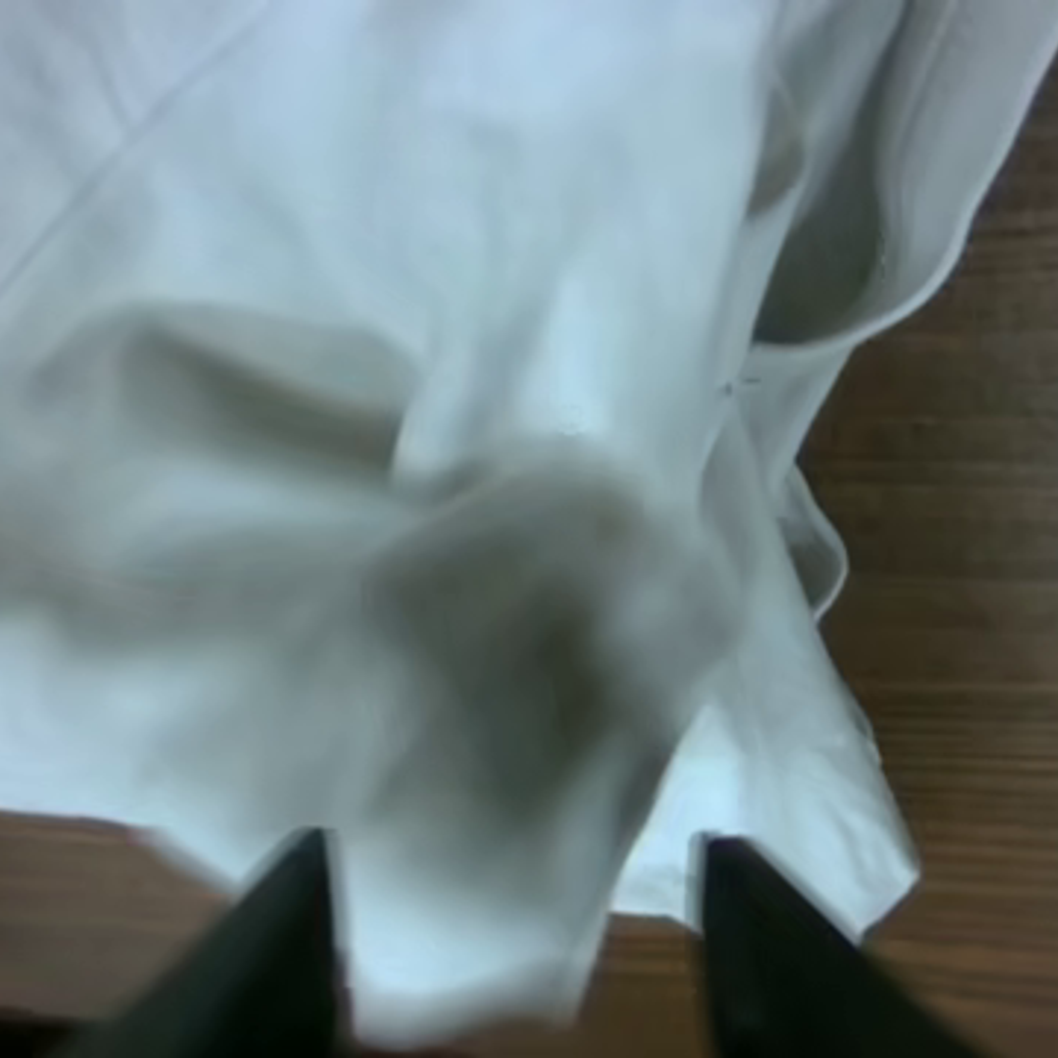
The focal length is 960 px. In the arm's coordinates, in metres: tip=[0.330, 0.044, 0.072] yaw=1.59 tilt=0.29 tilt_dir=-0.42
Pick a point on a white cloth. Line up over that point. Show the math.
White cloth: at (213, 501)
Where the gripper would land: (588, 549)
Error right in the image: about -0.064 m
Error up in the image: about -0.012 m (as if seen from straight overhead; perspective puts the point's pixel above the landing spot)
Image right, in the arm's axes = (cos(yaw), sin(yaw)) = (cos(1.59), sin(1.59)) = (-0.019, 1.000)
Image up, in the arm's axes = (-sin(yaw), cos(yaw)) = (-1.000, -0.019)
Move = error right * image right + error up * image up = -0.064 * (-0.019, 1.000) + (-0.012) * (-1.000, -0.019) = (0.013, -0.064) m
Target = tip + move = (0.330, 0.044) + (0.013, -0.064) = (0.343, -0.020) m
Length of the move = sqrt(0.013^2 + (-0.064)^2) = 0.065 m
Lined up before moving (within 0.02 m)? 0.065 >= 0.02, so no
